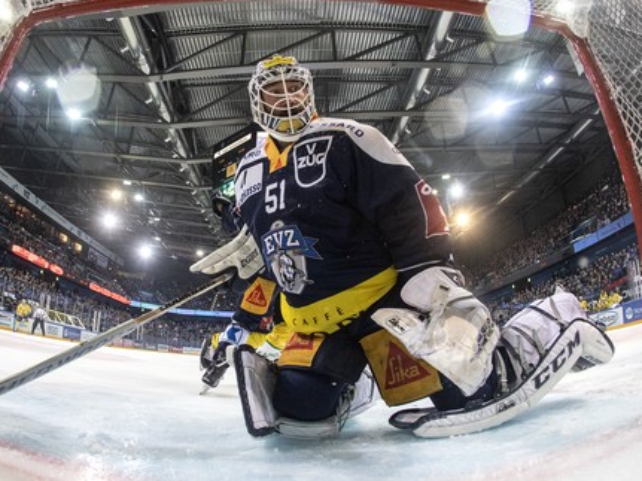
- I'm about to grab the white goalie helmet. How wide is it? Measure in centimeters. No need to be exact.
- 26 centimetres
